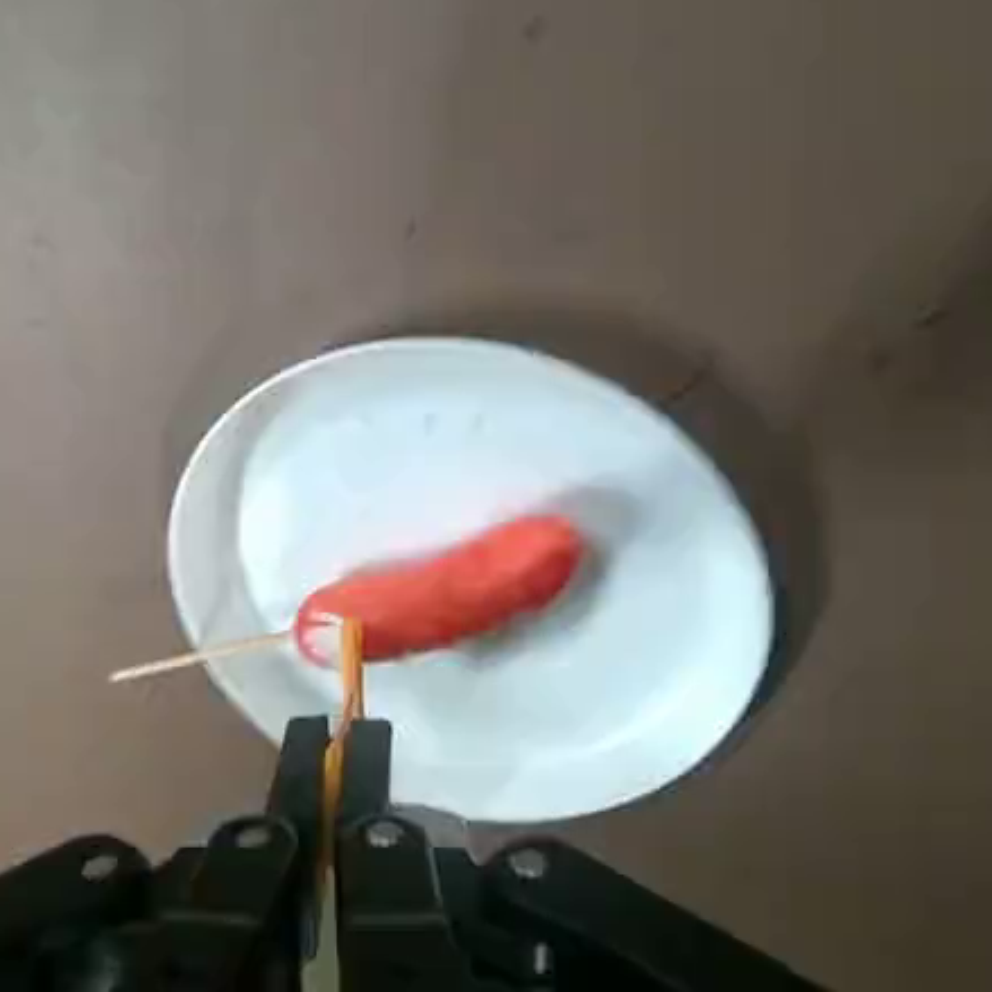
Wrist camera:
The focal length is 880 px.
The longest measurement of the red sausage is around 9.2 cm.
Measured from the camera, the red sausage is 26.0 cm away.
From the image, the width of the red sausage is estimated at 3.0 cm.
